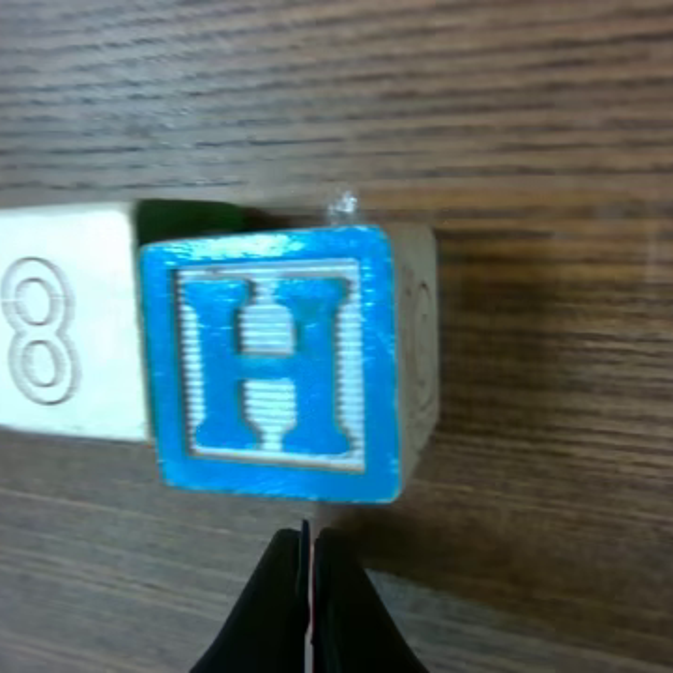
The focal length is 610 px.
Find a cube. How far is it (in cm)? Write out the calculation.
Location: (288, 311)
Edges: (290, 230), (290, 496)
Span in the image = 496 - 230 = 266 px
Real span ≈ 2.9 cm
Depth = focal length · real span / span in the image = 610 · 2.9 / 266 = 6.7 cm
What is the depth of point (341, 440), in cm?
6.4
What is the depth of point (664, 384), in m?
0.079
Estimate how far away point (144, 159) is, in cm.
10.0
